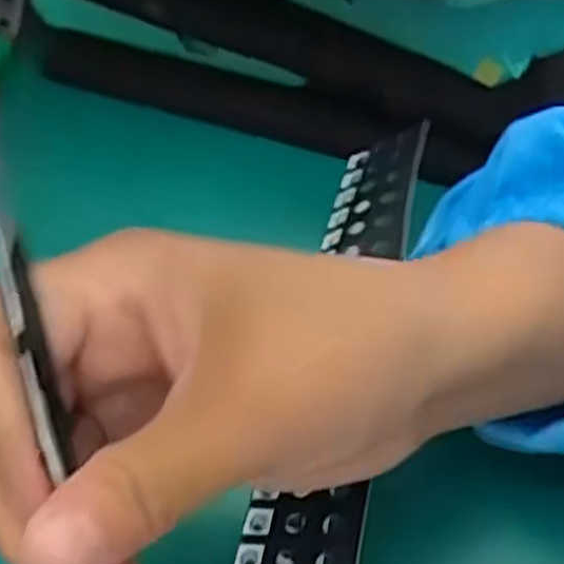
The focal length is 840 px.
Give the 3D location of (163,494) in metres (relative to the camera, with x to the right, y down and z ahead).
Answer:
(-0.024, 0.042, 0.164)

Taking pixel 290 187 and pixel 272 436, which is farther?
pixel 290 187

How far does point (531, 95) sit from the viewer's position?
393mm

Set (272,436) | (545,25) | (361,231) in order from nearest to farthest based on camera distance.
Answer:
(272,436) < (545,25) < (361,231)

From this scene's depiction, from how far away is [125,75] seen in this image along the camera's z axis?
425mm

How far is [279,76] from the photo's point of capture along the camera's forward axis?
397 mm

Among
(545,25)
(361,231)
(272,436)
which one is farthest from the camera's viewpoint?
(361,231)

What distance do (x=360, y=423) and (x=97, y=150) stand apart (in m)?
0.286

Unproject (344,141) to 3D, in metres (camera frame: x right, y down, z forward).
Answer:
(0.029, -0.065, 0.393)

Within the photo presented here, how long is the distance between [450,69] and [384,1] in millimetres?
53

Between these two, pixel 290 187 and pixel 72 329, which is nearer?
pixel 72 329

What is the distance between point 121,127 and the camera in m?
0.421

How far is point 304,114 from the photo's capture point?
15.56 inches

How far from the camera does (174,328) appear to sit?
0.183 meters

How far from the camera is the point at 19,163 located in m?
0.432

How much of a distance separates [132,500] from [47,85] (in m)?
0.313

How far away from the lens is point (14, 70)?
42.6 centimetres

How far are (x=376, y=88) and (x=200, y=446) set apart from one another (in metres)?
0.265

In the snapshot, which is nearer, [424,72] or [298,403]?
[298,403]

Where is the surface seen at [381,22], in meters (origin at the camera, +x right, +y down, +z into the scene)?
(0.044, -0.116, 0.384)

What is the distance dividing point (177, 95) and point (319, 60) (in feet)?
0.239

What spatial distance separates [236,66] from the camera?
1.321ft
